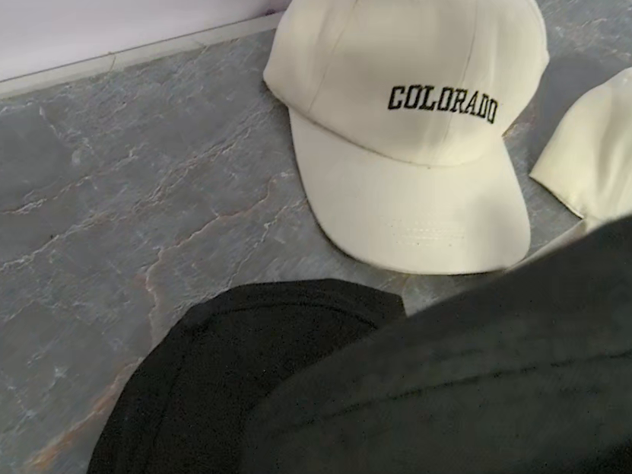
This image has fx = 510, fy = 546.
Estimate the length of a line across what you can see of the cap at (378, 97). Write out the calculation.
Actual size ≈ 18.0 cm
Edges: (268, 86), (519, 113)
Apparent size = sqrt((519 - 268)^2 + (113 - 86)^2) = 252 px
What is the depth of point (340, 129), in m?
0.34
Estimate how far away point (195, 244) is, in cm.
30.6
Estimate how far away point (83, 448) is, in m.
0.25
